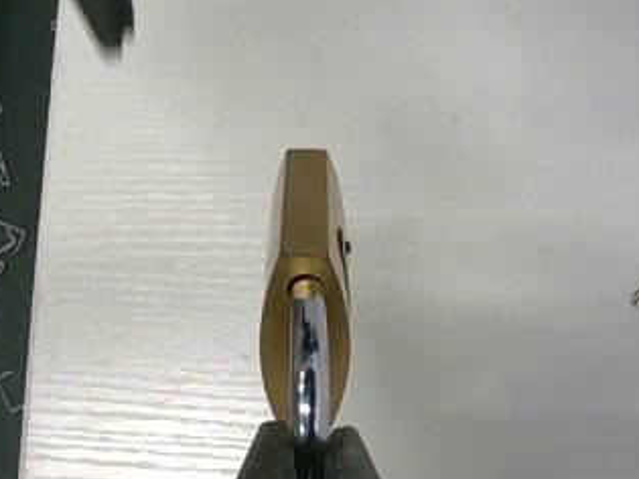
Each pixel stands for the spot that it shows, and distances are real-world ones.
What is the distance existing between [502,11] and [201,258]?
0.415 feet

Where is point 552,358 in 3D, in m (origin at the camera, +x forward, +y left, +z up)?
(0.243, -0.072, -0.037)

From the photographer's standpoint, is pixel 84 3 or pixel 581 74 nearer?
pixel 84 3

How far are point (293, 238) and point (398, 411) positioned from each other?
0.11m

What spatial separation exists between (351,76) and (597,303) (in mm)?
106

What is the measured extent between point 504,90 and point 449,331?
80 millimetres

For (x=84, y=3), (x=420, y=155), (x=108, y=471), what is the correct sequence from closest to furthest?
1. (x=84, y=3)
2. (x=108, y=471)
3. (x=420, y=155)

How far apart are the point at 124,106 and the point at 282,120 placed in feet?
0.17

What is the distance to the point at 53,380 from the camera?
0.25 m

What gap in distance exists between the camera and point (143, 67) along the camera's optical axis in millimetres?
269

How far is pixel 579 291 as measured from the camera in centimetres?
24.7

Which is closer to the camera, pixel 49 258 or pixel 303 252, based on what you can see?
pixel 303 252

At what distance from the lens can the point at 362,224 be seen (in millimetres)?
254

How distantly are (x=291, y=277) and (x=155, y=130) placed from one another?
136 millimetres

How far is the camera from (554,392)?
24.0 centimetres

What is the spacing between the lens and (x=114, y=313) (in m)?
0.25

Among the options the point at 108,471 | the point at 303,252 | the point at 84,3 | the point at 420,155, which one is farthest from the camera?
the point at 420,155

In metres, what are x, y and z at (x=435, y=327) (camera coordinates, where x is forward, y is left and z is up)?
(0.246, -0.036, -0.028)

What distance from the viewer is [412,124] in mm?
262

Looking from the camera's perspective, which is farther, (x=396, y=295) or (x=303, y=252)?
(x=396, y=295)

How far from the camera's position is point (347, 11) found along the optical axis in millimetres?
271

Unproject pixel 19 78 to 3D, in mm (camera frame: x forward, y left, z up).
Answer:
(287, 105, 56)

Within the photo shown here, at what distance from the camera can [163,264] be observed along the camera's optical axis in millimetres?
253
